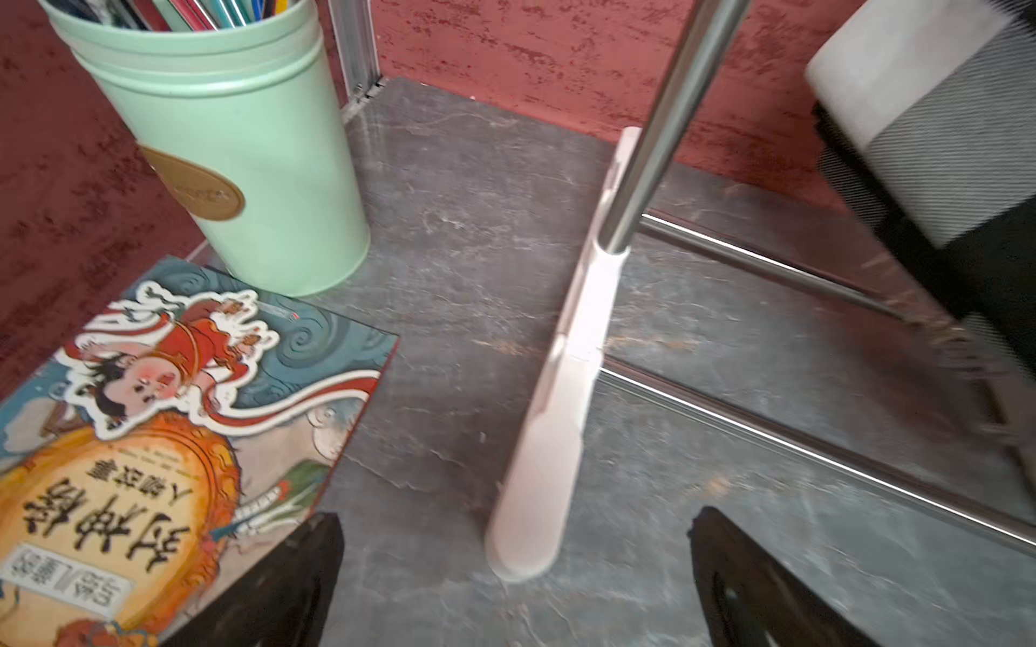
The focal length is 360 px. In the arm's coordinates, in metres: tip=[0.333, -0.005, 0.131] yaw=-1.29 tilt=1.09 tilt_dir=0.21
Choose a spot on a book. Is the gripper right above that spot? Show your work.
Book: at (178, 429)
Going straight down, the gripper lands at: (486, 560)
Error right in the image ≈ -0.175 m
Error up in the image ≈ 0.060 m
Image right, in the arm's axes = (cos(yaw), sin(yaw)) = (cos(-1.29), sin(-1.29)) = (0.277, -0.961)
Image up, in the arm's axes = (-sin(yaw), cos(yaw)) = (0.961, 0.277)
Move = error right × image right + error up × image up = -0.175 × (0.277, -0.961) + 0.060 × (0.961, 0.277) = (0.009, 0.185) m
New position = tip + move = (0.333, -0.005) + (0.009, 0.185) = (0.342, 0.180) m
Length of the move = √(0.009² + 0.185²) = 0.185 m
Lined up (within 0.02 m)? 0.185 ≥ 0.02, so no
